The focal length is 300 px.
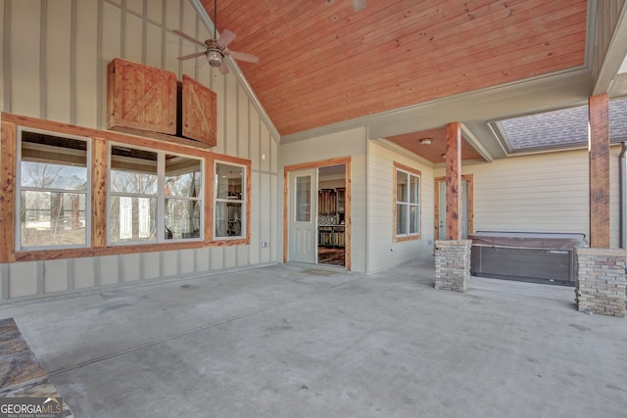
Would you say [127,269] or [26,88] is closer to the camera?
[26,88]

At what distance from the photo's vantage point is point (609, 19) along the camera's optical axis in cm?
261

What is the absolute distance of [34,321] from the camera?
3354 millimetres

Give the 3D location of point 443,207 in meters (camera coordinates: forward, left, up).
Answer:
(9.16, -3.95, 0.06)

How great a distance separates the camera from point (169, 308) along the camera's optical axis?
152 inches

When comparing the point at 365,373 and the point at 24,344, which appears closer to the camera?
the point at 24,344

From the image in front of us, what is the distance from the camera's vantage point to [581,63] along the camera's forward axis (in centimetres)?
387

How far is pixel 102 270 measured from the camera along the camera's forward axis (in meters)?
4.71

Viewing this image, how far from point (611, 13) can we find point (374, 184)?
159 inches

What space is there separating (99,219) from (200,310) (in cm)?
239

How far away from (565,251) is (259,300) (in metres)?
5.03

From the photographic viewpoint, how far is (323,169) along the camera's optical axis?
33.0 feet

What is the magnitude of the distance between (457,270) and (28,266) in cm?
615

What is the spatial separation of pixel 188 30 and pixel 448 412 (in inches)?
273

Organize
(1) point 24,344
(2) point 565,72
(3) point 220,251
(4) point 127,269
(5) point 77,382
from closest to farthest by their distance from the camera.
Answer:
(1) point 24,344
(5) point 77,382
(2) point 565,72
(4) point 127,269
(3) point 220,251

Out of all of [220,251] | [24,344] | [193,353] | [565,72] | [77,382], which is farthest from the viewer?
[220,251]

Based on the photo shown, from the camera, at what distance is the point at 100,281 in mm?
4688

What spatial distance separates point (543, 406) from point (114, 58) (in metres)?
6.59

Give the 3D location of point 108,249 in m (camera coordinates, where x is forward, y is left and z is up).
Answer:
(4.77, 3.25, -0.64)

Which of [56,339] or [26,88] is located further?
[26,88]

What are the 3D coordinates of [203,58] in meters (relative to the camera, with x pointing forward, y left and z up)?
(6.01, 2.20, 3.01)

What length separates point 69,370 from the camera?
90.4 inches

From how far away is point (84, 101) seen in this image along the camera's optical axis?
4.59 m
